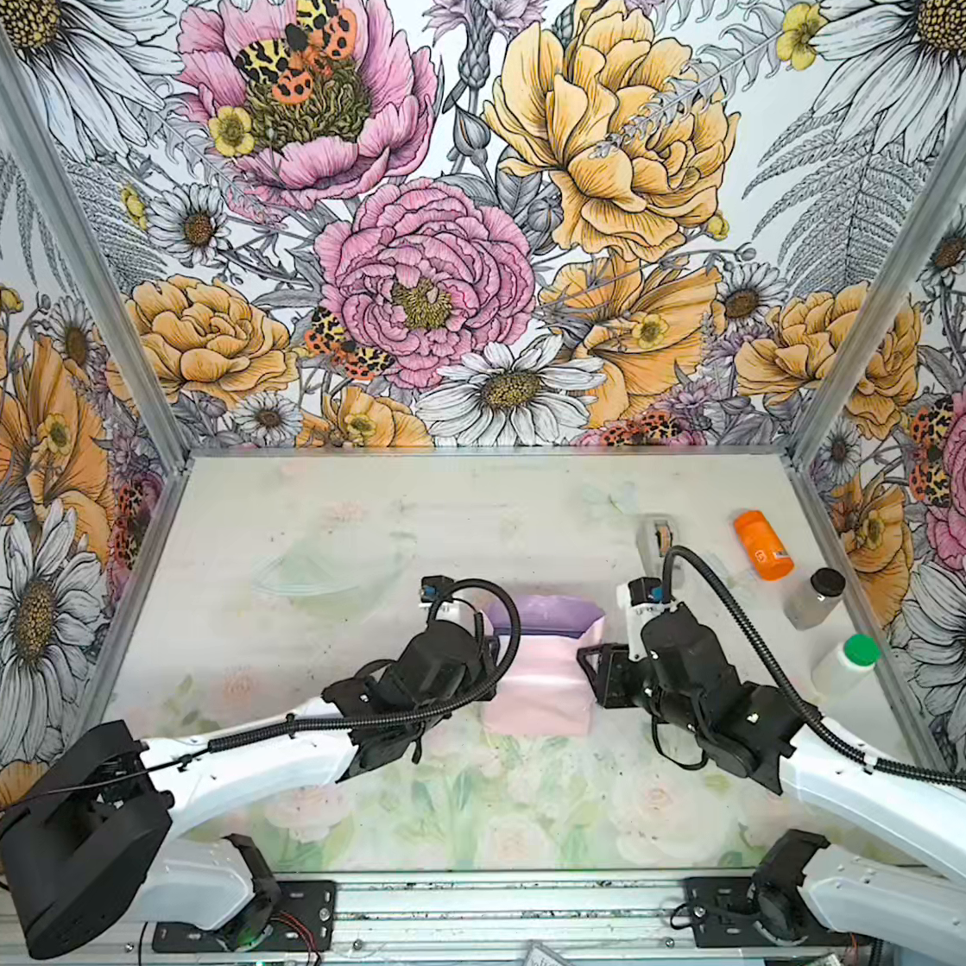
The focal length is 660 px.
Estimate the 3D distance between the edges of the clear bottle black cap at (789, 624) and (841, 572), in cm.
10.8
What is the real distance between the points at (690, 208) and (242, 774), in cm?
92.4
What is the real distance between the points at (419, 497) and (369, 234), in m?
0.447
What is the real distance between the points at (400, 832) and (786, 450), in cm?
99.5
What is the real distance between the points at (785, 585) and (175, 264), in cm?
107.1
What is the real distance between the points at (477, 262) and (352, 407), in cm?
36.4
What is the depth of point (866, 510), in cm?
110.5
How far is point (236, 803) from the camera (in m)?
0.510
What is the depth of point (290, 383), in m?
1.171
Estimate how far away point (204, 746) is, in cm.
49.2
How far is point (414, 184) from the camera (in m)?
0.919
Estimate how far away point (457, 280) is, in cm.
102.4
